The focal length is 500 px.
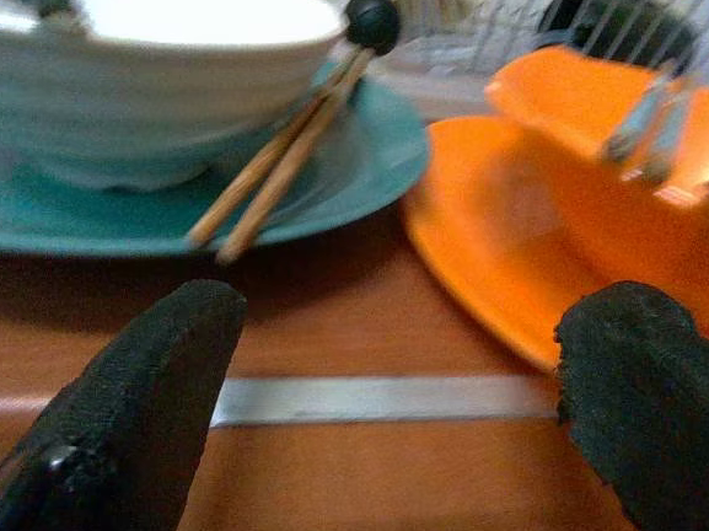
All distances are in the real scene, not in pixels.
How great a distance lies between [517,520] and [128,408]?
0.083m

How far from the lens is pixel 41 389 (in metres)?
0.111

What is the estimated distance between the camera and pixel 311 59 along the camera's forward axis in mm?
149

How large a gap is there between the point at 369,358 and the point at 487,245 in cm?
7.0

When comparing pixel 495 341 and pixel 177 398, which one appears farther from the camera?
pixel 495 341

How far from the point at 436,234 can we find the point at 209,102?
0.083 m

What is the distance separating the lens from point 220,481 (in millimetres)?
103

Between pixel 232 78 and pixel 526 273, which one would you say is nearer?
pixel 232 78

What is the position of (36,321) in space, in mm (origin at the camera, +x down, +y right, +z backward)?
(14, -79, -124)

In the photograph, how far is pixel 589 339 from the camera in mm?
86

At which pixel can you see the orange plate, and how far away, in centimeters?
[489, 246], 17.5 centimeters

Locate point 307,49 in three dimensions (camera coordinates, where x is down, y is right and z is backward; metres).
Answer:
(-0.063, -0.014, -0.142)

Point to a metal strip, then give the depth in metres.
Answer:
[379,397], 0.121 metres

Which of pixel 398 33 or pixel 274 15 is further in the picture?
pixel 398 33

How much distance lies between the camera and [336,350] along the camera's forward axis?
131 mm

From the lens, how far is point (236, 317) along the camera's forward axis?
0.096 m

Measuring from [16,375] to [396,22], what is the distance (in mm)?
332

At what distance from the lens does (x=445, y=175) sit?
0.688ft

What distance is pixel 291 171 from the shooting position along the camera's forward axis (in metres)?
0.138
